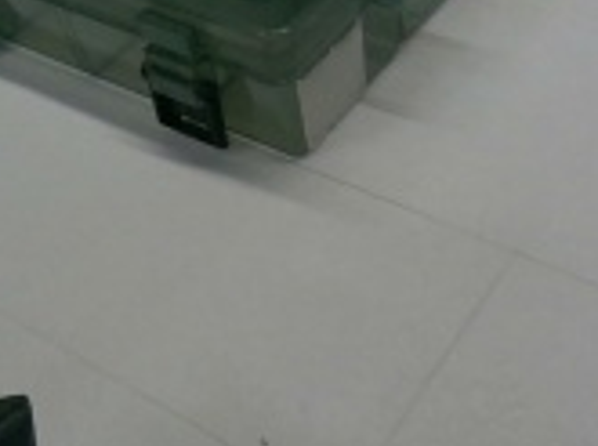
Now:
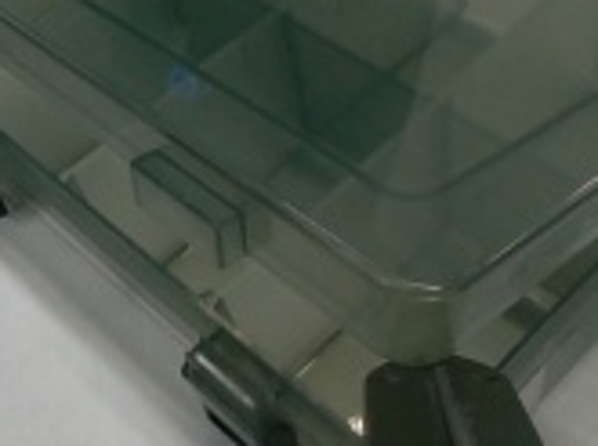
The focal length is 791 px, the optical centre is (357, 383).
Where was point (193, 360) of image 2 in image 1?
[148, 60]
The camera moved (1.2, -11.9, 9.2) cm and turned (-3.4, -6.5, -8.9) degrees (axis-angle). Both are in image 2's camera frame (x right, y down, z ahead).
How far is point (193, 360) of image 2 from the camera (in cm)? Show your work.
In image 1: (148, 60)
Lens distortion: small
Corrected for the turn = (148, 60) rotated by (3.4, 6.5, 8.9) degrees = (293, -11)
Disparity in y = -11 − 360 = -371 px
Pixels from centre = -11 − 383 = -394 px
Depth = (focal length × move down − pixels from centre × move ahead) / disparity = (791 × (-11.9) − (-394) × 9.2) / (-371) = (-9412.9 − (-3624.8)) / (-371) = -5788.1 / (-371) = 15.6 cm
